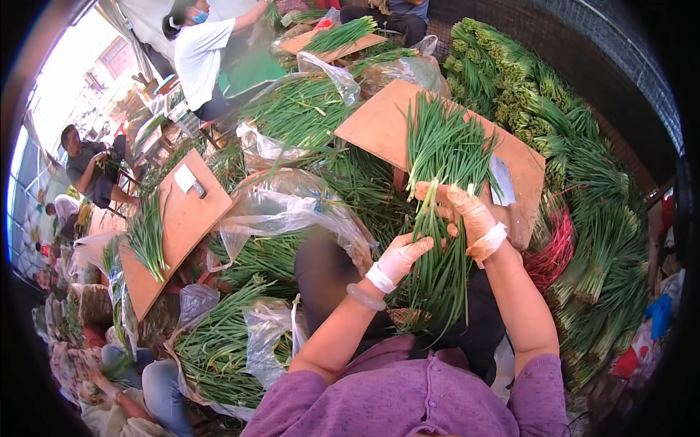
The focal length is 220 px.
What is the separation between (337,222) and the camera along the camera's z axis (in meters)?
0.656

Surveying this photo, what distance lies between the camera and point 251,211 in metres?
0.711

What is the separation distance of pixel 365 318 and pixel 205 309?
0.598m

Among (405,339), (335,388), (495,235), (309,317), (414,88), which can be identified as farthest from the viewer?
(414,88)

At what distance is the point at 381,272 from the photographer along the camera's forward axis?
1.119 ft

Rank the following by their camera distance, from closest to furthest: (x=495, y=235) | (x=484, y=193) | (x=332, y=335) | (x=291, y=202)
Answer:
(x=495, y=235), (x=332, y=335), (x=484, y=193), (x=291, y=202)

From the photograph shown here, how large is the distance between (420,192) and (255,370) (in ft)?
1.968

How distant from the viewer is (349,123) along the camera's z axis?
0.696m

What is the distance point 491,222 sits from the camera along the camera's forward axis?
0.265 meters

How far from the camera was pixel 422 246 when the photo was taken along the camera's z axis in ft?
1.094

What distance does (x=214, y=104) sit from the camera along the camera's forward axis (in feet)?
3.082

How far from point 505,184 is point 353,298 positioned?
20.92 inches

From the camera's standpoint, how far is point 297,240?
27.60 inches

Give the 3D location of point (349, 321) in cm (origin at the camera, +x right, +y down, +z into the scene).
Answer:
(-0.2, 17.1, 32.4)

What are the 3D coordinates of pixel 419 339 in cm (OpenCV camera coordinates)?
(13.6, 25.0, 37.3)

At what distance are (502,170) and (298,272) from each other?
2.120 feet

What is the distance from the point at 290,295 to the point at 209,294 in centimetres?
29.5

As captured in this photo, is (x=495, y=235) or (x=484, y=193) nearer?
(x=495, y=235)

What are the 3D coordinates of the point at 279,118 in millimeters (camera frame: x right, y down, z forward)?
(-283, -375, 807)

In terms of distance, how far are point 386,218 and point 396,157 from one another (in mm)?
269

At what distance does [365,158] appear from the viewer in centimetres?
93.0

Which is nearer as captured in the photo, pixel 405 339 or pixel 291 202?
pixel 405 339

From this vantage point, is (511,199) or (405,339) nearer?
(405,339)
